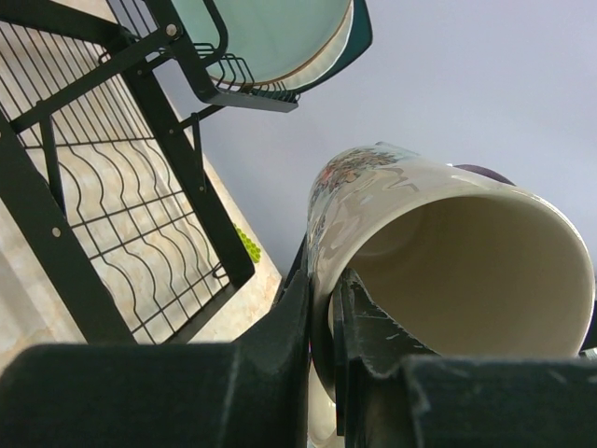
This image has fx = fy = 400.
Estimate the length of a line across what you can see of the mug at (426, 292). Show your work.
Real size: about 9.2 cm
Endpoints: (313, 294), (595, 291)
Size in the image = sqrt((595 - 313)^2 + (294 - 291)^2) = 282 px
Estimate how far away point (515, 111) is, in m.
0.764
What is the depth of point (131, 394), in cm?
3.2
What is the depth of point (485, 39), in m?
0.720
